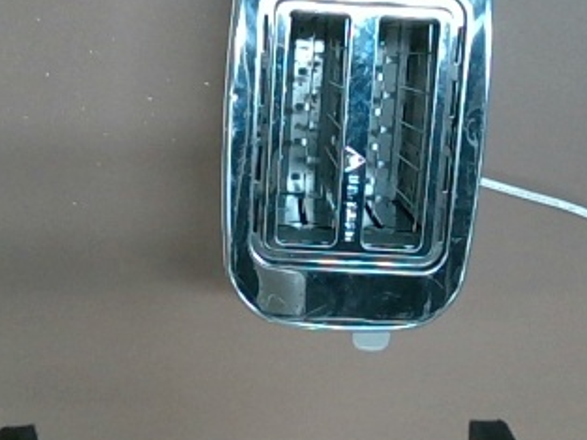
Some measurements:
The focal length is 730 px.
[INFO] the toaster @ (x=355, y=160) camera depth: 43 cm.
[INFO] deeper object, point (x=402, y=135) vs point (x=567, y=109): Point (x=567, y=109).
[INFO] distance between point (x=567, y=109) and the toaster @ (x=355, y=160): 27 cm.
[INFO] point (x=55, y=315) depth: 64 cm.
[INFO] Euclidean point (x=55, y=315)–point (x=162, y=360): 10 cm.
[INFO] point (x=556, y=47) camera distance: 59 cm.
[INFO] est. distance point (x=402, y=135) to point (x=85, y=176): 27 cm.
